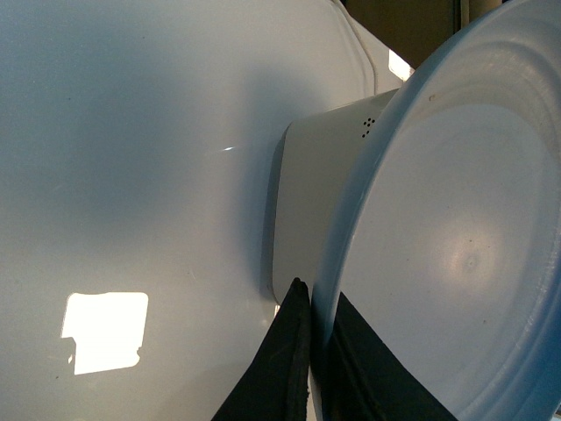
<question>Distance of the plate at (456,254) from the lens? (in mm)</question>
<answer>148 mm</answer>
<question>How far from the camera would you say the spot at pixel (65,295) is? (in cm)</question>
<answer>29.3 cm</answer>
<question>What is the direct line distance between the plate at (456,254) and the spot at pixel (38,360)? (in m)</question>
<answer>0.315 m</answer>
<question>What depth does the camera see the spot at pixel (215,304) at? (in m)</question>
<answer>0.386 m</answer>
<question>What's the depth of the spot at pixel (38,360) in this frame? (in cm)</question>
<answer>27.8 cm</answer>
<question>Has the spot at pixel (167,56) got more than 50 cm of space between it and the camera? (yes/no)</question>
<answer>No</answer>
